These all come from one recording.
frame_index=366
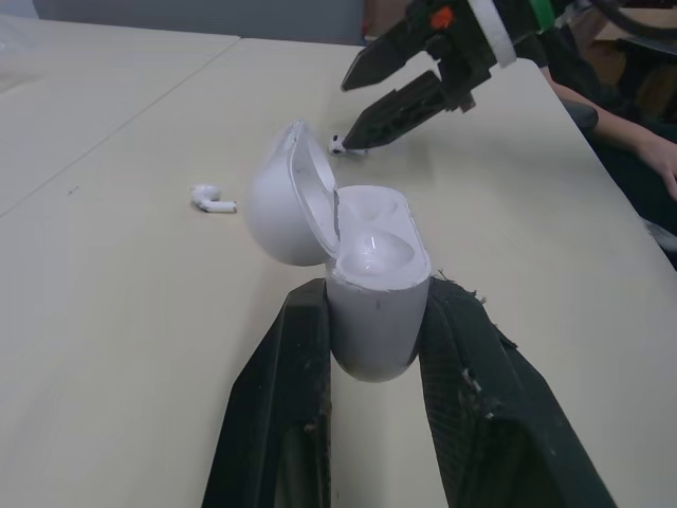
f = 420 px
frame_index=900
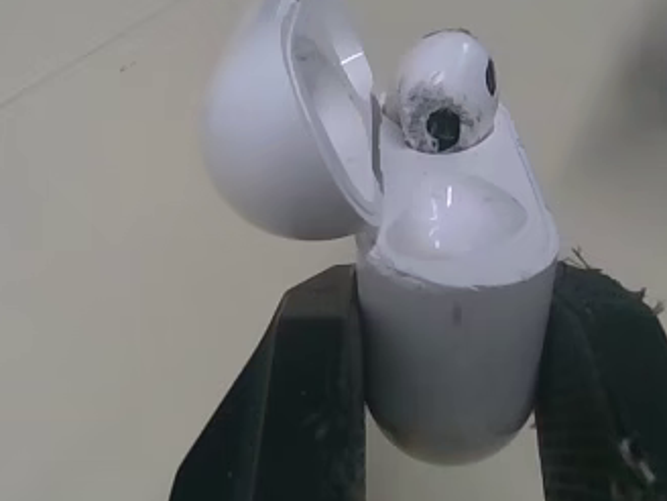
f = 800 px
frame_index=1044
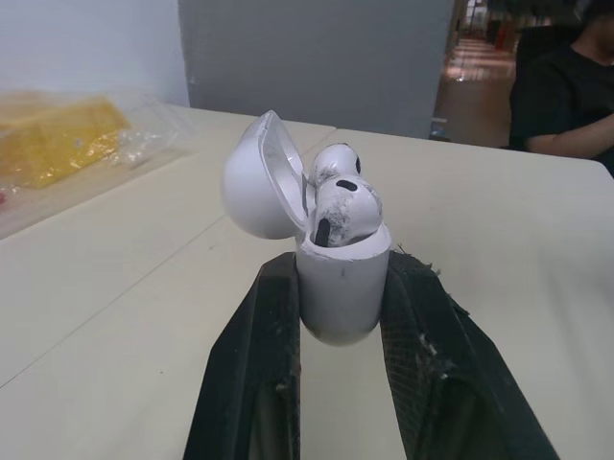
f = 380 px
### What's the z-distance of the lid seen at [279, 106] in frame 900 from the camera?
Approximately 7.3 centimeters.

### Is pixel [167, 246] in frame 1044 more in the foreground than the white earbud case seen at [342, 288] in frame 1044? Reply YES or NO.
NO

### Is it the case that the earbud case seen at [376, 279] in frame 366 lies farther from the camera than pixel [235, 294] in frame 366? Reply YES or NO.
NO

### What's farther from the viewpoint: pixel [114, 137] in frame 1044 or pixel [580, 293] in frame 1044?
Pixel [114, 137] in frame 1044 is further away.

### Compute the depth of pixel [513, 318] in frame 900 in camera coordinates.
Maybe 7.6 centimeters.

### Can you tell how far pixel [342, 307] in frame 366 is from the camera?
Roughly 7.9 centimeters.

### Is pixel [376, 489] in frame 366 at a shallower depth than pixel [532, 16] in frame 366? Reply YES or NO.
YES

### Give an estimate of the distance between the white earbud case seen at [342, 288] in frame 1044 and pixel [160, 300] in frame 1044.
About 21.7 centimeters.

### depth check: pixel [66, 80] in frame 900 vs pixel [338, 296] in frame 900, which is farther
I'd go with pixel [66, 80] in frame 900.

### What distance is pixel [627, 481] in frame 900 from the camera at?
6.2 centimeters or so.

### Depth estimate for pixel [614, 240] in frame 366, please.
25.7 centimeters, roughly.

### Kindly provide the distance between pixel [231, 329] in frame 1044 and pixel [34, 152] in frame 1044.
Just about 46.2 centimeters.

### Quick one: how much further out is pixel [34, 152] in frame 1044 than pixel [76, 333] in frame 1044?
Pixel [34, 152] in frame 1044 is farther by 17.8 centimeters.

